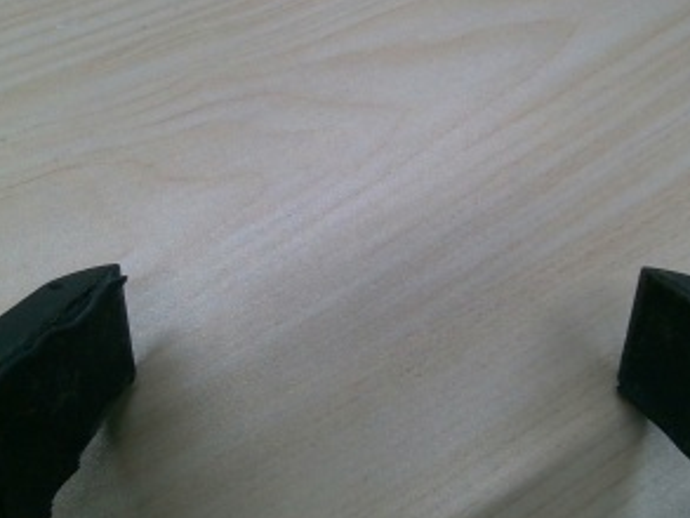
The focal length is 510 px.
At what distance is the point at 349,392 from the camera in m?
0.09

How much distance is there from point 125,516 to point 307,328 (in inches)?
1.76

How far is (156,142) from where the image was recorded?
0.12 m

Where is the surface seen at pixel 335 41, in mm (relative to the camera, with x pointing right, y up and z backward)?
(-3, 58, -136)

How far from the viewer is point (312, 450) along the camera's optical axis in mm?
89

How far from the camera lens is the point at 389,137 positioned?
121mm

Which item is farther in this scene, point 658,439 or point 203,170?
point 203,170

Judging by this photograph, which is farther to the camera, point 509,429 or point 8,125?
point 8,125

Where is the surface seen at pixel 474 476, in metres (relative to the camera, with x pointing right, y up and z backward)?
(0.022, -0.038, -0.089)

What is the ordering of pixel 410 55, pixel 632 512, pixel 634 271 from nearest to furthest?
pixel 632 512
pixel 634 271
pixel 410 55

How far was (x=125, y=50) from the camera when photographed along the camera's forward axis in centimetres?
13.3

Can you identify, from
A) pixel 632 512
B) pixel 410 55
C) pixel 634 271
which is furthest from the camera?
pixel 410 55

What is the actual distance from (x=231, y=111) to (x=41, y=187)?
4.7cm

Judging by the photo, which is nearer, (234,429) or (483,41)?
(234,429)

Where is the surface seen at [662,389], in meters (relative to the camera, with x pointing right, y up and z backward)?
(0.047, -0.019, -0.076)

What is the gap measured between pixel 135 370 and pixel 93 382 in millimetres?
22

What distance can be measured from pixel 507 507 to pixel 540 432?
0.01 m

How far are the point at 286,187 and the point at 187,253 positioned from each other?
26 millimetres

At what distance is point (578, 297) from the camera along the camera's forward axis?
0.342ft

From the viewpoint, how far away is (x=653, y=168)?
119mm

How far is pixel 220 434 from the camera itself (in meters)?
0.09

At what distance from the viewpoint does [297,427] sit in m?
0.09

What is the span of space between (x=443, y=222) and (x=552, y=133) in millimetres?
38
